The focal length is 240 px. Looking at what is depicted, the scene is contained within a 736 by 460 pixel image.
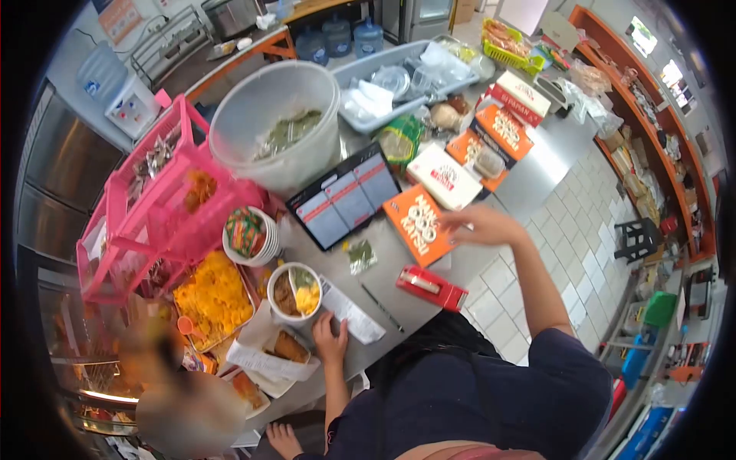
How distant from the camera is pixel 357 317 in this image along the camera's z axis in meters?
0.538

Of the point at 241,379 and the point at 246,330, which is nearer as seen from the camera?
the point at 246,330

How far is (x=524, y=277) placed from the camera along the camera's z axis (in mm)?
327

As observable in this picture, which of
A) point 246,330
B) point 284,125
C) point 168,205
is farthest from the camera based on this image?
point 284,125

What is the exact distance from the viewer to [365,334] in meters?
0.519

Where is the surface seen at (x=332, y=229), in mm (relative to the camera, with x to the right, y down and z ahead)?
(-97, 11, 551)

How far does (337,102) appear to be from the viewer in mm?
407

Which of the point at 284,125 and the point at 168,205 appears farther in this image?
the point at 284,125

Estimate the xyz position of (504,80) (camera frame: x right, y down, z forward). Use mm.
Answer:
(389, -429, 524)

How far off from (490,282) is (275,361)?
1.353 metres

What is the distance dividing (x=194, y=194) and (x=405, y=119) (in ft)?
1.836

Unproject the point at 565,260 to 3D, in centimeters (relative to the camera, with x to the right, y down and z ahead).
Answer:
(146.3, 27.0, 134.6)

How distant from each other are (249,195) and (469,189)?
56.6cm

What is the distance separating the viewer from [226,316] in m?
0.505

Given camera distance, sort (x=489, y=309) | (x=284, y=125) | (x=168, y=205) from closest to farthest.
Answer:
(x=168, y=205)
(x=284, y=125)
(x=489, y=309)

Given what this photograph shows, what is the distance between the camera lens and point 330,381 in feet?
1.465

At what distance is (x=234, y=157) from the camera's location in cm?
51.1

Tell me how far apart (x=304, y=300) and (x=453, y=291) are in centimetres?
33.7

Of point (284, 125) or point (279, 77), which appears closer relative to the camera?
point (279, 77)

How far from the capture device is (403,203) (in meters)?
0.550

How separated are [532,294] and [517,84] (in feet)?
1.977

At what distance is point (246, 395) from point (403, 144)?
2.684 feet

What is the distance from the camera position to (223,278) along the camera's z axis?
519 mm
